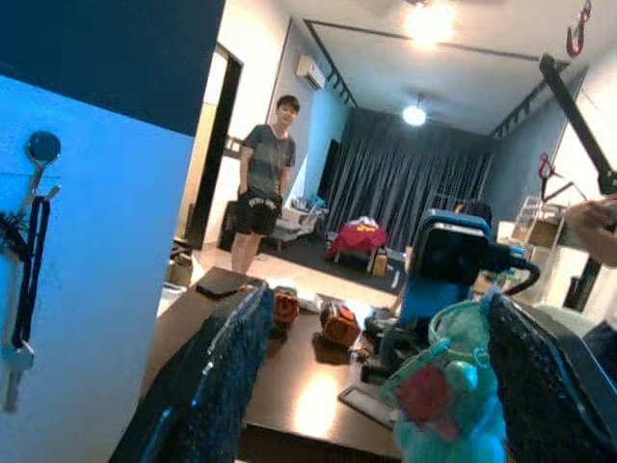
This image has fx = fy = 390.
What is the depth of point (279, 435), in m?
0.52
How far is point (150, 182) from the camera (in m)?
0.35
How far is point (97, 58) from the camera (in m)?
0.27
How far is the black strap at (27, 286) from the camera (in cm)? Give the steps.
True size ≈ 9.8 cm
Edges: (18, 347), (42, 197)
Size in the image = √((42 − 18)² + (347 − 197)²) = 152 px
Distance = focal length × true size ÷ size in the image = 390 × 9.8 ÷ 152 = 25.1 cm
